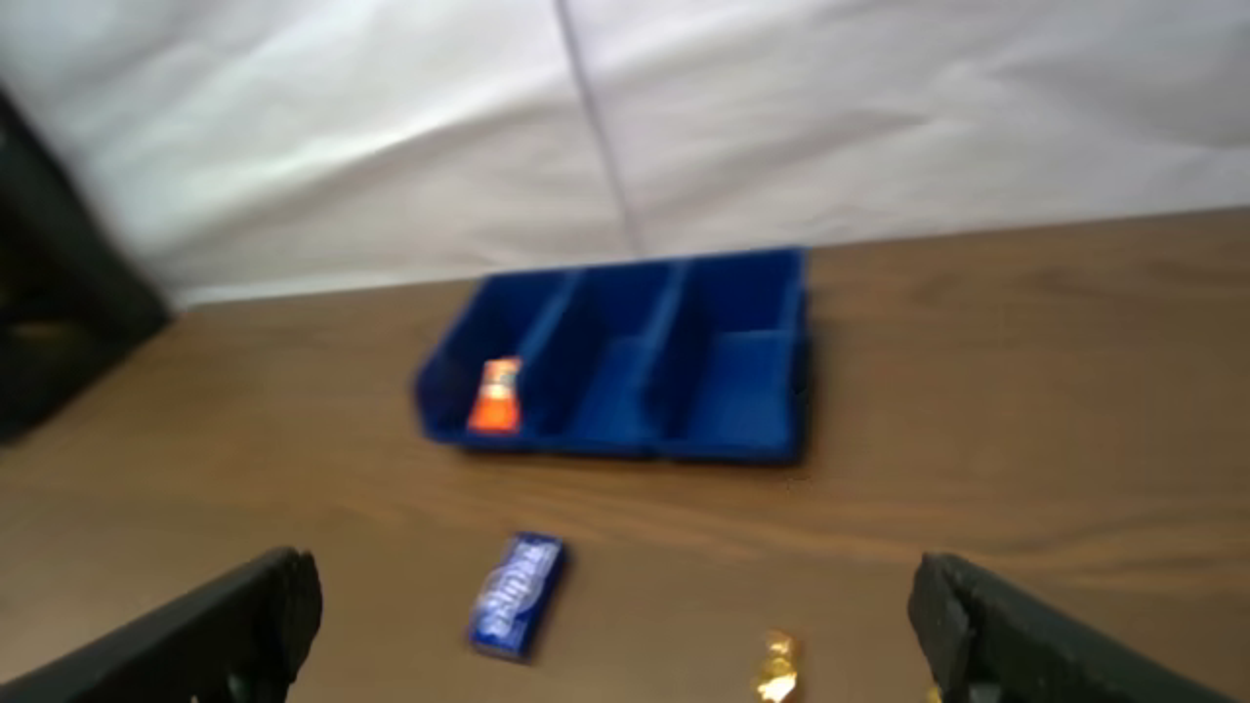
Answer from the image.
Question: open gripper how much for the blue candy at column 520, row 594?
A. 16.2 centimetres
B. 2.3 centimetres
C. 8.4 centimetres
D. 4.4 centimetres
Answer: D. 4.4 centimetres

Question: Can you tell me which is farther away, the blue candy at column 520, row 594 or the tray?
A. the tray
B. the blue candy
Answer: A. the tray

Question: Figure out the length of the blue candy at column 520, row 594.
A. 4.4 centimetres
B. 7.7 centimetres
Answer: B. 7.7 centimetres

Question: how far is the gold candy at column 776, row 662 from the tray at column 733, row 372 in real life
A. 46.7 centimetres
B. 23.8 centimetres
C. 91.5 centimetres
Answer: B. 23.8 centimetres

